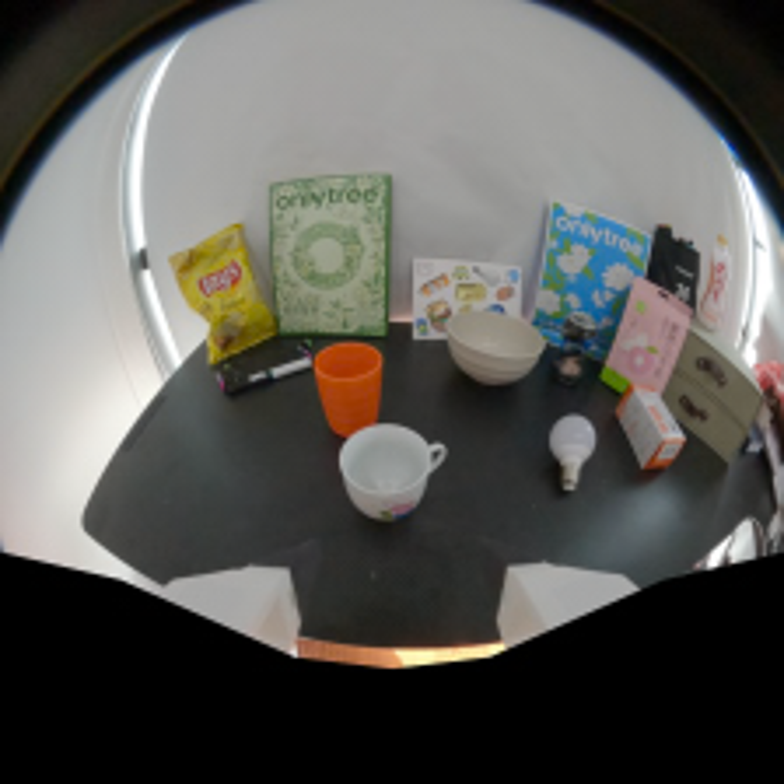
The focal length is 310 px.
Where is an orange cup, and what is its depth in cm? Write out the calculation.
Pixel: (362, 397)
Edges: (320, 390), (379, 390)
Apparent size = 379 − 320 = 59 px
True size ≈ 6.2 cm
Distance from the camera = focal length × true size ÷ apparent size = 310 × 6.2 ÷ 59 = 32.6 cm
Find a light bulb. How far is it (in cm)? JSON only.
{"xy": [572, 439], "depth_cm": 29.2}
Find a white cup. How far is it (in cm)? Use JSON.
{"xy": [386, 470], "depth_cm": 30.0}
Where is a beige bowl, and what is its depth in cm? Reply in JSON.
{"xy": [481, 358], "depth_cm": 37.7}
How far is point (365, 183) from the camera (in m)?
0.402
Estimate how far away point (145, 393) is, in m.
0.547
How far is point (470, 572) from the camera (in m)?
0.227
